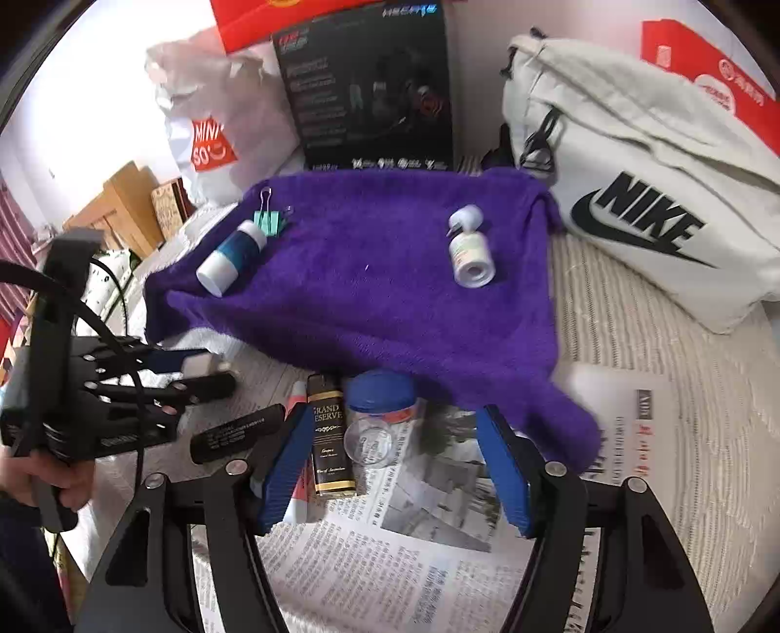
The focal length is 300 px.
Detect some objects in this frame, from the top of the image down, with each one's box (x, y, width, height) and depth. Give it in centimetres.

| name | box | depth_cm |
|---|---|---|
| purple towel | [145, 168, 455, 303] | 23.7 |
| small white bottle | [449, 232, 47, 56] | 20.4 |
| newspaper | [195, 364, 483, 269] | 12.7 |
| clear jar with blue lid | [344, 369, 74, 99] | 14.6 |
| black and gold box | [307, 374, 49, 125] | 14.7 |

